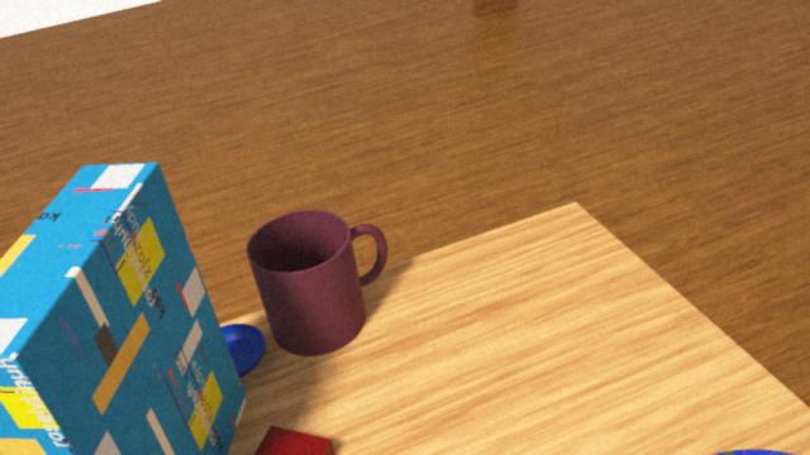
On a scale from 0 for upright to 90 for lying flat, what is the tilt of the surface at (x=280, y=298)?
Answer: 0 degrees
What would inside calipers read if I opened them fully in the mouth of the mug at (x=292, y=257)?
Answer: 8.6cm
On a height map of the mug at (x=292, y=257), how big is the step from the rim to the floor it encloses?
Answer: 9.4cm
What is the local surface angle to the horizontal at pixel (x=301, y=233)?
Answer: 90 degrees
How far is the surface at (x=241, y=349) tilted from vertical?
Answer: 90 degrees
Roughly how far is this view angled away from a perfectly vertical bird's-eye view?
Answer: 54 degrees
